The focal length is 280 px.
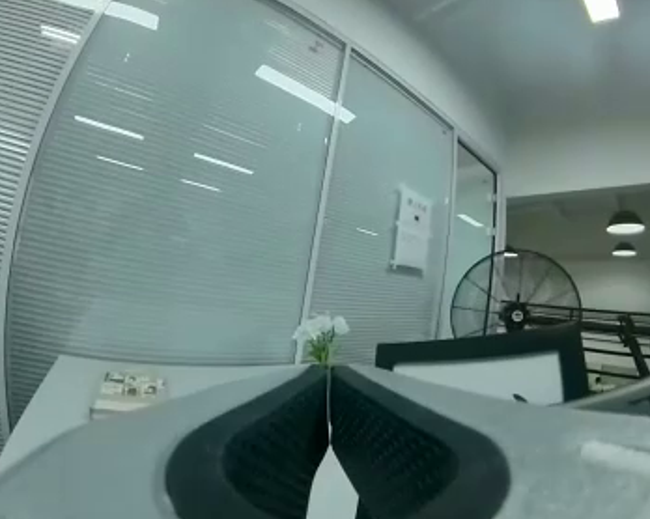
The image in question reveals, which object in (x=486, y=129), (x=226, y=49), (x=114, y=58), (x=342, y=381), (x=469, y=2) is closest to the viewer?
(x=342, y=381)

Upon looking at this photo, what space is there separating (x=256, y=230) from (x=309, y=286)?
0.331 metres

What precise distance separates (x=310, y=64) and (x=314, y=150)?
1.454 ft

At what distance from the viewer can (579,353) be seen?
13.6 cm

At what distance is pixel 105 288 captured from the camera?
771mm

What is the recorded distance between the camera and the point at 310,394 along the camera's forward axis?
0.313 feet

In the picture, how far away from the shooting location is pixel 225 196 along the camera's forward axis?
38.79 inches

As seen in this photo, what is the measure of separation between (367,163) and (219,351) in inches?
43.76

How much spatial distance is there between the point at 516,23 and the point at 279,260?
2519mm

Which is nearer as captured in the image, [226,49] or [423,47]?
[226,49]

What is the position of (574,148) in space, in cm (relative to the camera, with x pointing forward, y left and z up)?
(206.2, -243.0, 102.7)

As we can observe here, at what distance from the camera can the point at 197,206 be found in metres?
0.930

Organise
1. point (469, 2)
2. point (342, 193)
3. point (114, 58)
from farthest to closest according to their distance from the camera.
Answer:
point (469, 2)
point (342, 193)
point (114, 58)

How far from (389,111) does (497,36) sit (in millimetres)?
1415

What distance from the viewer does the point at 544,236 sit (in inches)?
191.14

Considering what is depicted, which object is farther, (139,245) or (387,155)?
(387,155)

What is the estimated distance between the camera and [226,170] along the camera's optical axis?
0.981 metres

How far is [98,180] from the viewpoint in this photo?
73.0 centimetres

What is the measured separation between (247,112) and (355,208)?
2.193ft

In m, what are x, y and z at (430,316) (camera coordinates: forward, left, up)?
(1.793, -0.694, -0.385)

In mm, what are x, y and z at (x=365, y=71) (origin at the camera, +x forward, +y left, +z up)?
(1363, -225, 1046)

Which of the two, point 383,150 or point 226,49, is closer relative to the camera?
point 226,49

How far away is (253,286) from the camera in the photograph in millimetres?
1071
